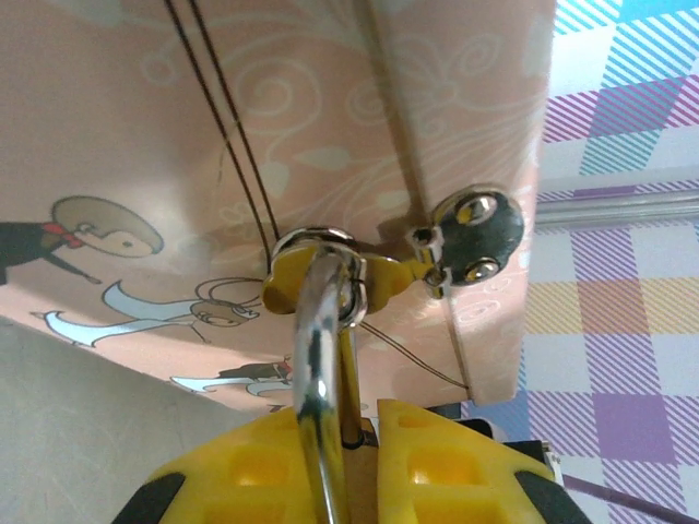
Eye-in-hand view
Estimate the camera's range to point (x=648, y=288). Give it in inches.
Approx. 25.7 inches.

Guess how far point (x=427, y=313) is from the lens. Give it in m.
Approx. 0.086 meters.

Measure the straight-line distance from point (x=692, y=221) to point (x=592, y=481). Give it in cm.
Approx. 43.3 centimeters.

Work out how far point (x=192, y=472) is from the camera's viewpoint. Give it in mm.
Approx. 63 millimeters.

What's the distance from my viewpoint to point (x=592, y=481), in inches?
Approx. 22.6 inches.

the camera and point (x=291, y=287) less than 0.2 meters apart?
Yes.

